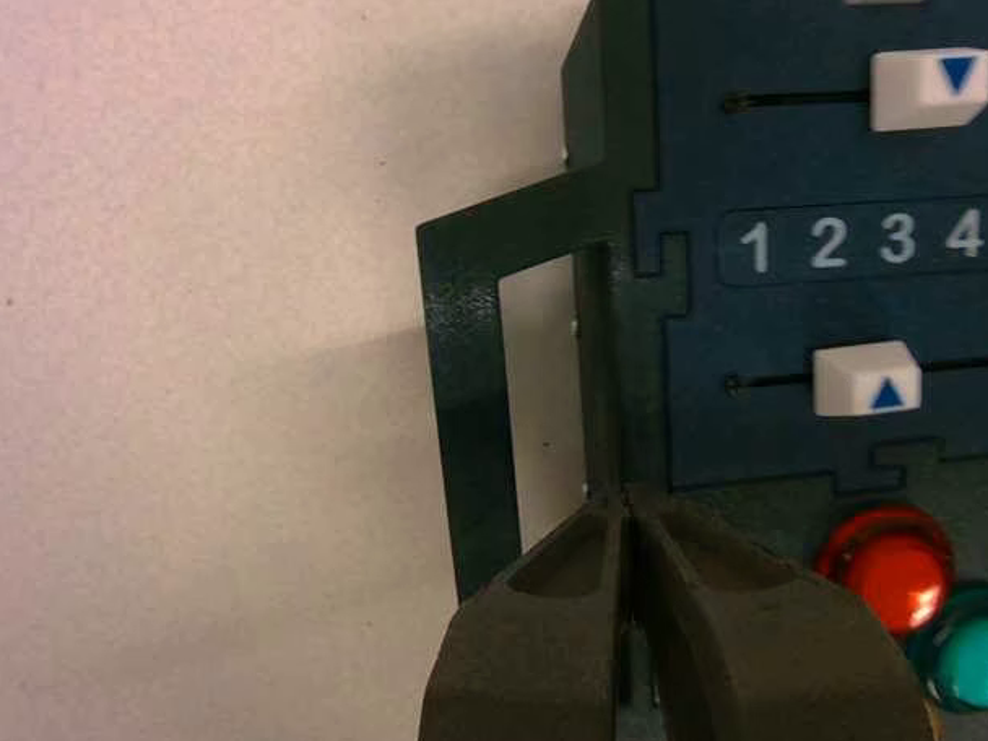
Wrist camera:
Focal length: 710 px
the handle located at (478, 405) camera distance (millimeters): 144
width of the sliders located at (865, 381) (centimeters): 2.1
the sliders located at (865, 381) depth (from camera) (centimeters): 13.6
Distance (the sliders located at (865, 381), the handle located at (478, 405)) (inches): 3.0
